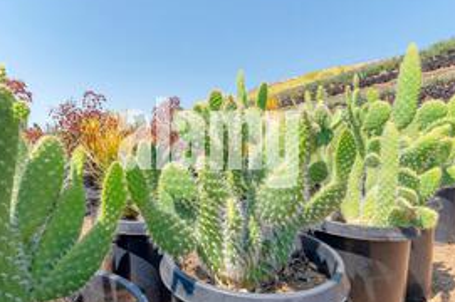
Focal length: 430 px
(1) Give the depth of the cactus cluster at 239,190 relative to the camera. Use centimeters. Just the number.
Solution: 109.9
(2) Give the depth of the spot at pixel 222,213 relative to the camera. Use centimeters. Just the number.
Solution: 107.4
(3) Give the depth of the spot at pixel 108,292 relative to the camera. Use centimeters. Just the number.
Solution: 99.2
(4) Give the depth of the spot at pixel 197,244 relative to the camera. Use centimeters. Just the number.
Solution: 111.6
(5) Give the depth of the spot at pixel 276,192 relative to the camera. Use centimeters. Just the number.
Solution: 103.1
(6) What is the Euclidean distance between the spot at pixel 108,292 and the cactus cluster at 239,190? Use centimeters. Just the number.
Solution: 39.7
